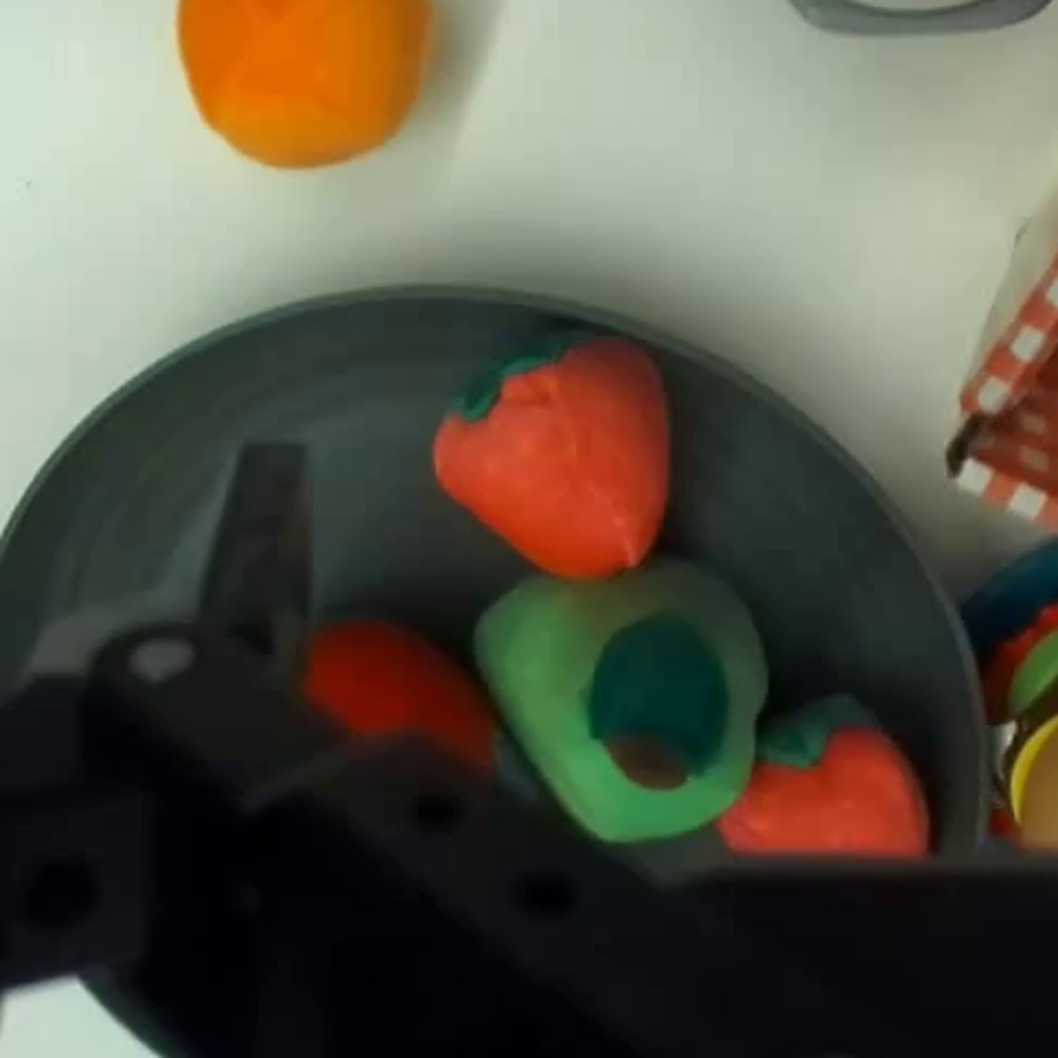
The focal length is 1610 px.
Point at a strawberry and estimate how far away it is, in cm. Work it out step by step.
Location: (579, 465)
Edge pixels: (525, 371), (612, 572)
Size in the image = sqrt((612 - 525)^2 + (572 - 371)^2) = 219 px
True size ≈ 4.8 cm
Depth = focal length * true size / size in the image = 1610 * 4.8 / 219 = 35.3 cm
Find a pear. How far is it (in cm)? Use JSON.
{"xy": [627, 671], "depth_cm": 33.4}
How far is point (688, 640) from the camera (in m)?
0.34
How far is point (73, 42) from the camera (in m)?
0.39
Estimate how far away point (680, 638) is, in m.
0.34
